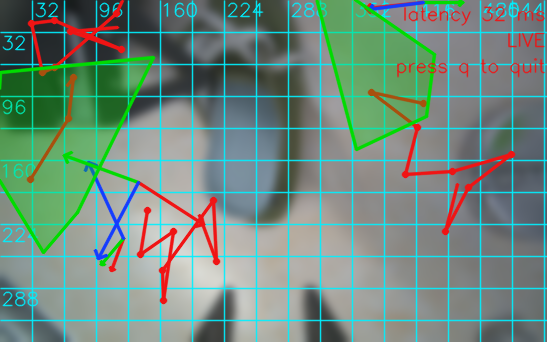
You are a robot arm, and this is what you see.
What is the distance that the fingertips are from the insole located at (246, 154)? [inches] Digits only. 4.0
